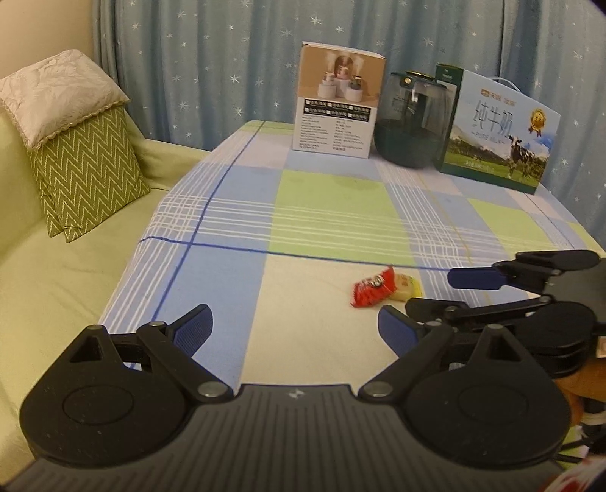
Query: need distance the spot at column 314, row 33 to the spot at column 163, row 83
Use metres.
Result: 0.637 m.
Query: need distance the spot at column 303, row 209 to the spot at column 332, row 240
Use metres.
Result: 0.057 m.
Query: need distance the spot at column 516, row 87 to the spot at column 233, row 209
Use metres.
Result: 0.595 m.
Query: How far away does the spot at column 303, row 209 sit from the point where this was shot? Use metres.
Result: 0.321 m.
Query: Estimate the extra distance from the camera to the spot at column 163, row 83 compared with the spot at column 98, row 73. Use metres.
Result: 0.211 m.
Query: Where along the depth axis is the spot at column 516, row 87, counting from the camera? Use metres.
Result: 0.385 m.
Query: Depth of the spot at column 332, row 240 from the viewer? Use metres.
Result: 0.284 m.
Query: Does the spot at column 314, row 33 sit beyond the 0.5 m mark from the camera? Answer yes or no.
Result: Yes.
